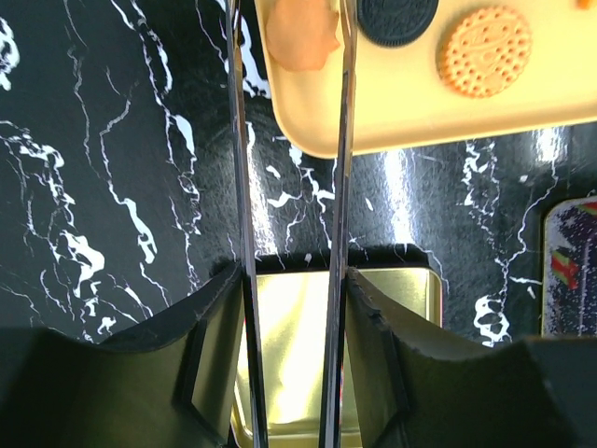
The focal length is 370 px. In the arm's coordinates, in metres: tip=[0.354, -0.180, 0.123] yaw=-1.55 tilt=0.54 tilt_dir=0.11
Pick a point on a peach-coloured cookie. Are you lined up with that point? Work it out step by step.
Peach-coloured cookie: pixel (298, 38)
Where the gripper would land: (305, 203)
Error right in the image ≈ -0.005 m
Error up in the image ≈ 0.101 m
Image right, in the arm's axes = (cos(yaw), sin(yaw)) = (cos(-1.55), sin(-1.55)) = (0.021, -1.000)
Image up, in the arm's axes = (-sin(yaw), cos(yaw)) = (1.000, 0.021)
Move = error right * image right + error up * image up = -0.005 * (0.021, -1.000) + 0.101 * (1.000, 0.021) = (0.101, 0.007) m
Goal = tip + move = (0.354, -0.180) + (0.101, 0.007) = (0.455, -0.173) m
Distance to move = sqrt(0.101^2 + 0.007^2) = 0.101 m
Lined up (within 0.02 m)? 0.101 >= 0.02, so no
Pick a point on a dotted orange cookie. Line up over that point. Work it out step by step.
Dotted orange cookie: pixel (484, 51)
Where the gripper would land: (305, 203)
Error right in the image ≈ 0.099 m
Error up in the image ≈ 0.096 m
Image right, in the arm's axes = (cos(yaw), sin(yaw)) = (cos(-1.55), sin(-1.55)) = (0.021, -1.000)
Image up, in the arm's axes = (-sin(yaw), cos(yaw)) = (1.000, 0.021)
Move = error right * image right + error up * image up = 0.099 * (0.021, -1.000) + 0.096 * (1.000, 0.021) = (0.098, -0.097) m
Goal = tip + move = (0.354, -0.180) + (0.098, -0.097) = (0.452, -0.277) m
Distance to move = sqrt(0.098^2 + (-0.097)^2) = 0.138 m
Lined up before moving (within 0.02 m)? 0.138 >= 0.02, so no
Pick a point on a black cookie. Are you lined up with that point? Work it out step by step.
Black cookie: pixel (396, 19)
Where the gripper would land: (305, 203)
Error right in the image ≈ 0.048 m
Error up in the image ≈ 0.112 m
Image right, in the arm's axes = (cos(yaw), sin(yaw)) = (cos(-1.55), sin(-1.55)) = (0.021, -1.000)
Image up, in the arm's axes = (-sin(yaw), cos(yaw)) = (1.000, 0.021)
Move = error right * image right + error up * image up = 0.048 * (0.021, -1.000) + 0.112 * (1.000, 0.021) = (0.113, -0.046) m
Goal = tip + move = (0.354, -0.180) + (0.113, -0.046) = (0.467, -0.226) m
Distance to move = sqrt(0.113^2 + (-0.046)^2) = 0.122 m
Lined up (within 0.02 m)? 0.122 >= 0.02, so no
